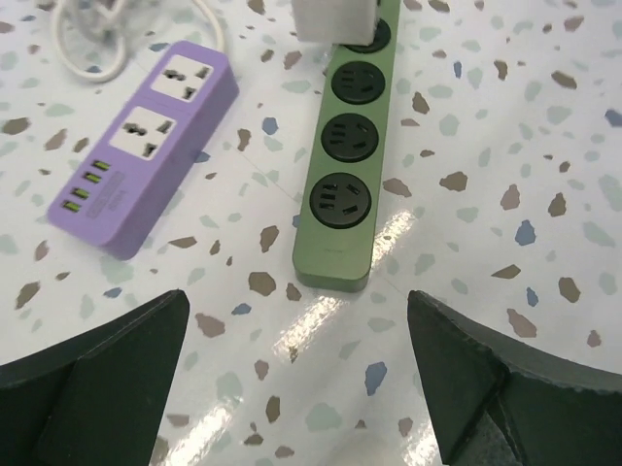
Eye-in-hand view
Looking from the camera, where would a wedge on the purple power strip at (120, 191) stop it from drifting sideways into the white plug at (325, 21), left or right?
Right.
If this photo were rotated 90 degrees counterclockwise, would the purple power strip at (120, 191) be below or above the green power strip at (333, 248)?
Below.
